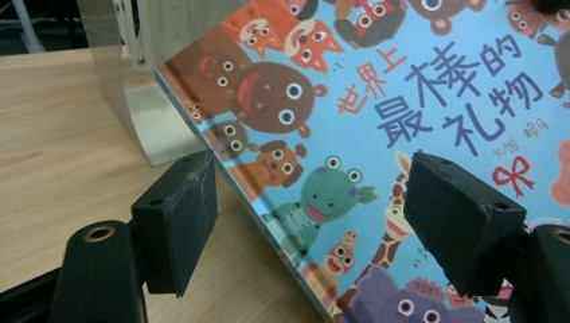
* **sensor-to-surface at 148,31 distance:** 12.7 inches
* **closer: the surface at 390,310 or the surface at 233,273:** the surface at 390,310
* **lens-to-surface at 234,37 distance:** 6.9 inches
* **camera depth of the surface at 84,42:** 63.5 inches
* **depth to the surface at 237,15:** 7.0 inches
* **the surface at 387,294 depth estimate:** 6.3 inches
